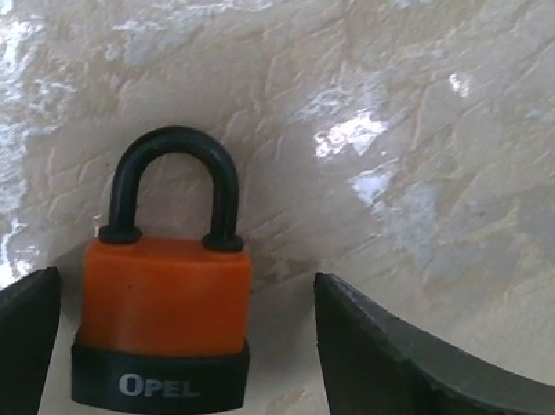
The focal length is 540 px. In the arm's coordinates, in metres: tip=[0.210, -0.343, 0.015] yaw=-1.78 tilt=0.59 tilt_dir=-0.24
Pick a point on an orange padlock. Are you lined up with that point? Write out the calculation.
Orange padlock: pixel (160, 348)
Where the gripper would land: (184, 286)
Offset right in the picture ≈ -0.006 m
Offset up in the picture ≈ -0.007 m
Picture right, in the arm's axes = (cos(yaw), sin(yaw)) = (cos(-1.78), sin(-1.78)) = (-0.208, -0.978)
Picture up, in the arm's axes = (-sin(yaw), cos(yaw)) = (0.978, -0.208)
Move = offset right × picture right + offset up × picture up = -0.006 × (-0.208, -0.978) + (-0.007) × (0.978, -0.208) = (-0.006, 0.007) m
Target = tip + move = (0.210, -0.343) + (-0.006, 0.007) = (0.204, -0.336) m
Length of the move = √((-0.006)² + 0.007²) = 0.009 m
Lined up (within 0.02 m)? 0.009 < 0.02, so yes
